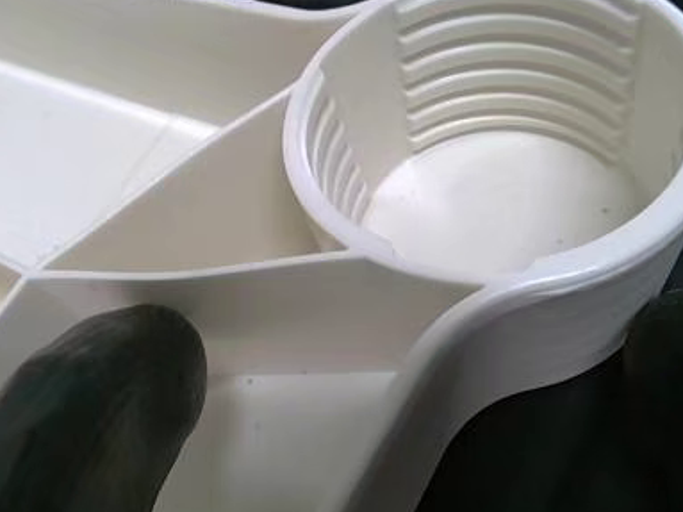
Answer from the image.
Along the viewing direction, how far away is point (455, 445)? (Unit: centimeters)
The depth is 10.8 centimetres.
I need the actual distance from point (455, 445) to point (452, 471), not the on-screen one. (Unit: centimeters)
0.4 centimetres
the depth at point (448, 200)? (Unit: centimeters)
Approximately 12.8 centimetres.
